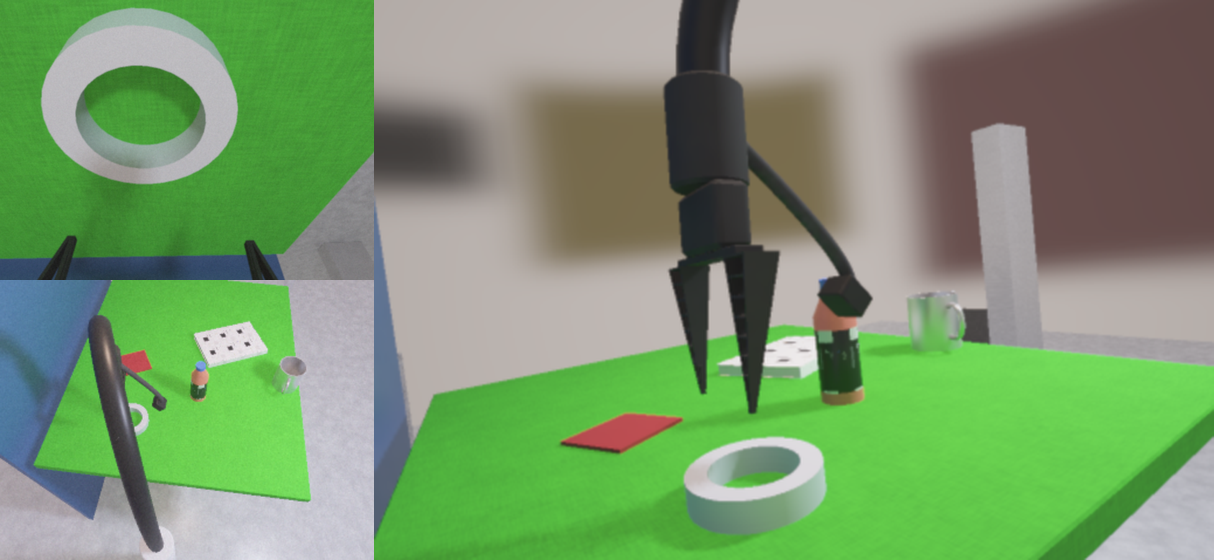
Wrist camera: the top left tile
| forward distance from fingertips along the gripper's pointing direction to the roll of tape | 0.055 m |
